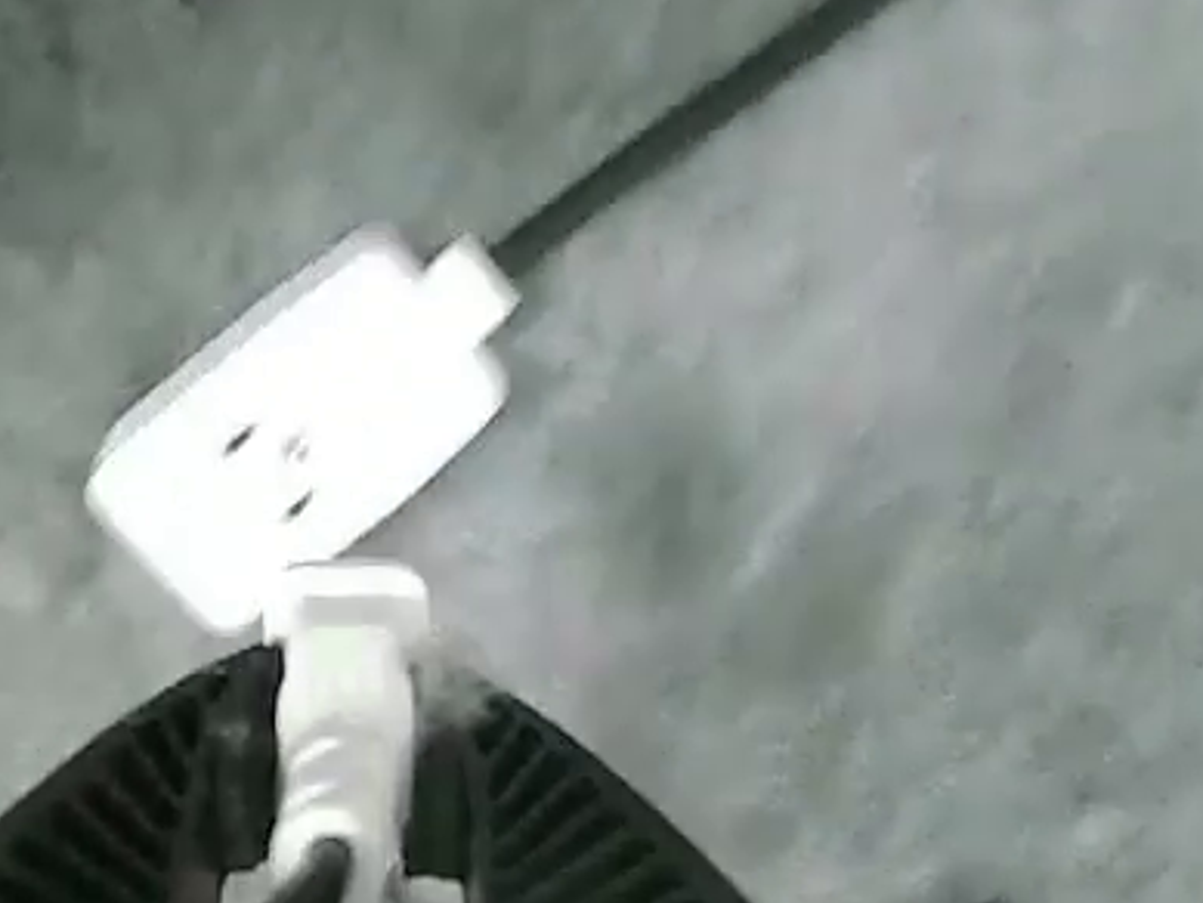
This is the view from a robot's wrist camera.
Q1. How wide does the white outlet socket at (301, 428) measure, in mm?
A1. 35 mm.

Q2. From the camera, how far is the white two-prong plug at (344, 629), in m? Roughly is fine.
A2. 0.13 m.

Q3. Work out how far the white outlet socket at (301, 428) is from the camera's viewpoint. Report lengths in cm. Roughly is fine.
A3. 19 cm.

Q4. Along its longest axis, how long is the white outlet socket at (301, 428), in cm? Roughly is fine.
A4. 7 cm.

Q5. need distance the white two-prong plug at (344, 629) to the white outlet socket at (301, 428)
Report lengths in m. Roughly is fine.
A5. 0.07 m.

